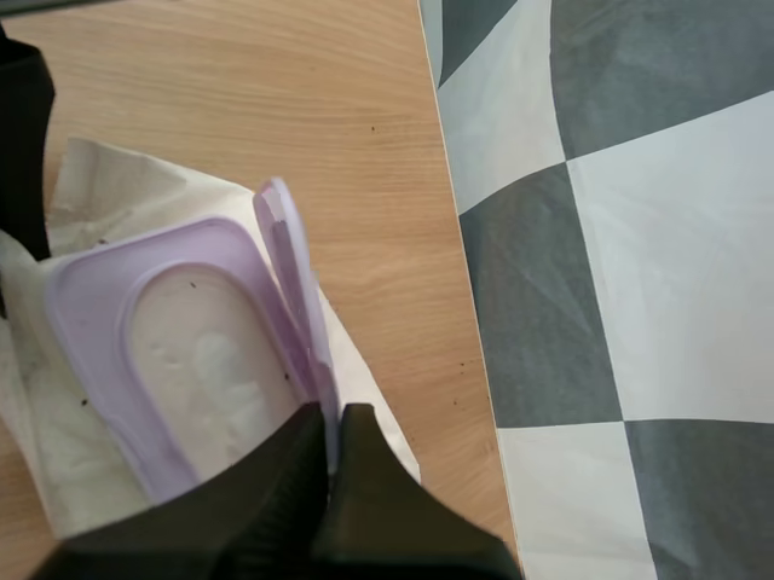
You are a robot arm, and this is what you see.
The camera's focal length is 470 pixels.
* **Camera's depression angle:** 54 degrees
